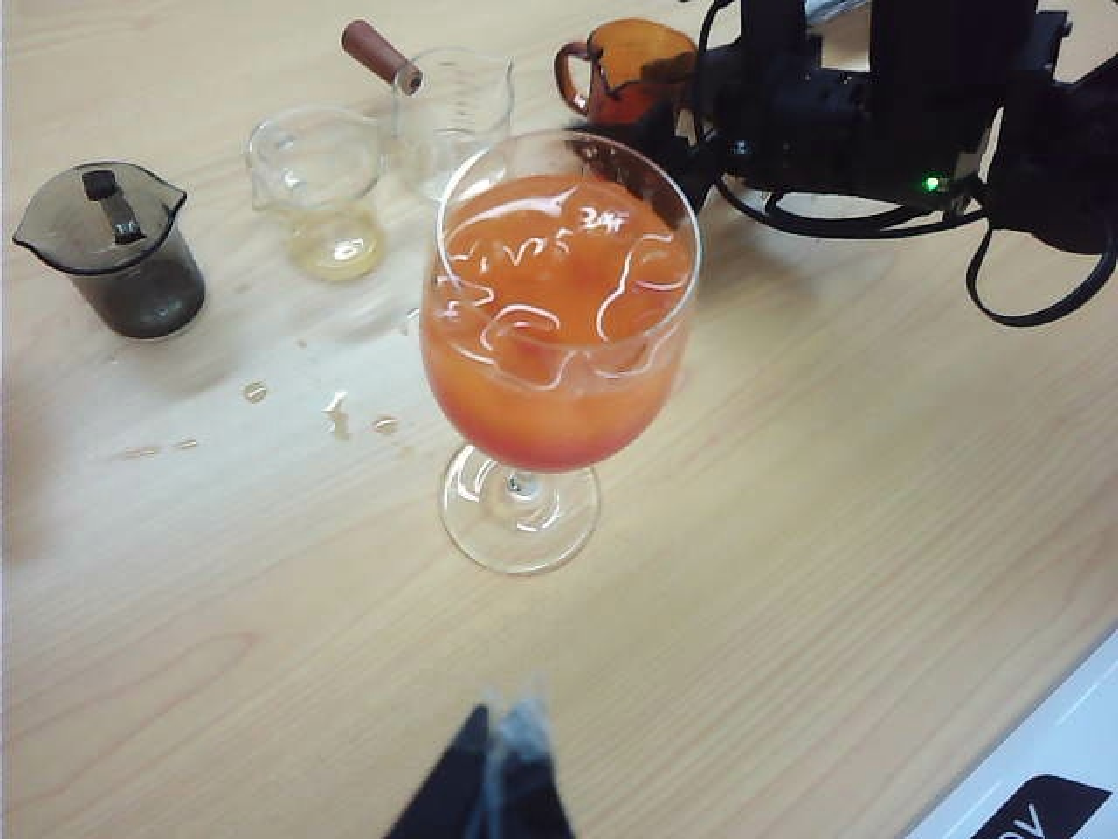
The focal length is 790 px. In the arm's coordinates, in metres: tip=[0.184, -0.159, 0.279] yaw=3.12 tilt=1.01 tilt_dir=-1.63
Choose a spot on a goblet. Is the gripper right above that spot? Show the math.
Goblet: pixel (559, 313)
Where the gripper would land: (504, 820)
Offset right in the picture ≈ 0.008 m
Offset up in the picture ≈ 0.106 m
Picture right, in the arm's axes = (cos(yaw), sin(yaw)) = (cos(3.12), sin(3.12)) = (-1.000, 0.022)
Picture up, in the arm's axes = (-sin(yaw), cos(yaw)) = (-0.022, -1.000)
Move = offset right × picture right + offset up × picture up = 0.008 × (-1.000, 0.022) + 0.106 × (-0.022, -1.000) = (-0.010, -0.106) m
Goal = tip + move = (0.184, -0.159) + (-0.010, -0.106) = (0.174, -0.265) m
Distance to move = √((-0.010)² + (-0.106)²) = 0.106 m
Lined up (within 0.02 m)? 0.106 ≥ 0.02, so no
